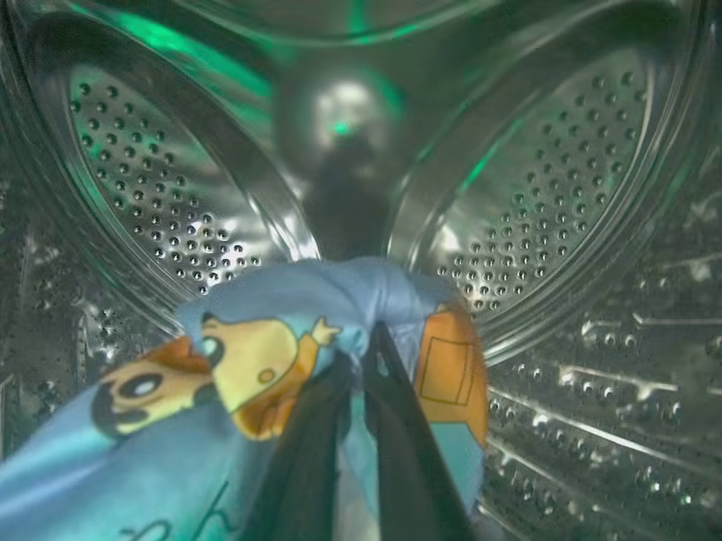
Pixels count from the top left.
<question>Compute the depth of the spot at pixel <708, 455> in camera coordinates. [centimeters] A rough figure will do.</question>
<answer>It's about 19 cm away.</answer>
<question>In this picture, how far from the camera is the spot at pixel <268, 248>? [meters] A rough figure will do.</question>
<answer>Estimated at 0.33 m.</answer>
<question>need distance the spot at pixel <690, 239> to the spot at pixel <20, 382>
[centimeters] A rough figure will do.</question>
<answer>It's about 45 cm.</answer>
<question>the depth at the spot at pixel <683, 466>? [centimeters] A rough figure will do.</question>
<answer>Close to 20 cm.</answer>
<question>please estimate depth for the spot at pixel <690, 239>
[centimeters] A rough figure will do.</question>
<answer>23 cm, roughly.</answer>
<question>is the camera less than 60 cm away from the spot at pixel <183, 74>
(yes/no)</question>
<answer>yes</answer>
